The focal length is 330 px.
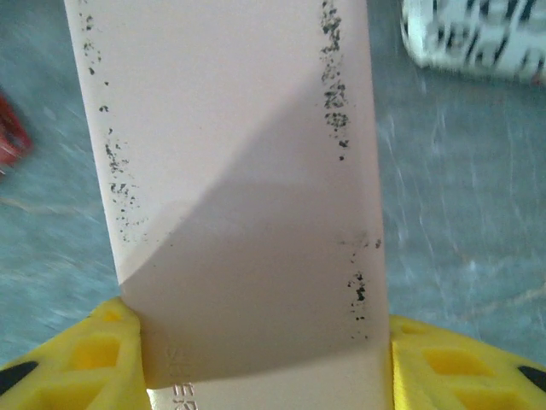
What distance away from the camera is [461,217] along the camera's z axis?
0.527ft

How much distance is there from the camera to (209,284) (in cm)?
7.3

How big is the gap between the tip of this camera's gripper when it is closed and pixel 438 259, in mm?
105

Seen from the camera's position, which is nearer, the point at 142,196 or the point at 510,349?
the point at 142,196

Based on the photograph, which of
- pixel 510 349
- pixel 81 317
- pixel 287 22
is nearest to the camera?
pixel 287 22

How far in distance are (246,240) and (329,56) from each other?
4.1cm

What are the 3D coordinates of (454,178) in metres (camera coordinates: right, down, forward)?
(0.087, -0.012, 0.162)

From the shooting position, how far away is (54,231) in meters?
0.196

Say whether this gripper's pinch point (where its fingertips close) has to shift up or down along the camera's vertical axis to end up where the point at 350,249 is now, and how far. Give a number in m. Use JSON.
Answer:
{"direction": "up", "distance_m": 0.025}

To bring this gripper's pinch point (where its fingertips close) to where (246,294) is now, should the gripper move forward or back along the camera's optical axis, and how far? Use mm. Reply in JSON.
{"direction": "back", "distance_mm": 21}

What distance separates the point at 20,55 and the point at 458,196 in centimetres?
26.4

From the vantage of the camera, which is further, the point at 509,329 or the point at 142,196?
the point at 509,329

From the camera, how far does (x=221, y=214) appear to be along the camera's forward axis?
0.072 metres

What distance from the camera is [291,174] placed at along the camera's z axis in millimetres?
69

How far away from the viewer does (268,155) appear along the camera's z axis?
70 millimetres

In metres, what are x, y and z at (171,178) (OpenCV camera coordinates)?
(-0.023, -0.005, 0.072)

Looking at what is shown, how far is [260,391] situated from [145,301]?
33mm

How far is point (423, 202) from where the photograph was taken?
0.164m

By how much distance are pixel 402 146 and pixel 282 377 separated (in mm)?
129

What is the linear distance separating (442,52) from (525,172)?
70 mm

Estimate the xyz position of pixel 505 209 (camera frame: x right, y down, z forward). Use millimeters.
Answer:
(109, 4, 158)

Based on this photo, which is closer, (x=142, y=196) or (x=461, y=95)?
(x=142, y=196)

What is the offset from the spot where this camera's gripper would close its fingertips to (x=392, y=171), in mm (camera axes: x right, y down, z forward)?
(57, -51, 73)

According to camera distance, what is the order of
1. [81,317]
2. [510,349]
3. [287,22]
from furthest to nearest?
[81,317], [510,349], [287,22]

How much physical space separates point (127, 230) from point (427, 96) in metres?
0.152

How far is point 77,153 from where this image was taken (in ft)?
0.640

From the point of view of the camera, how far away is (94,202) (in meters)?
0.192
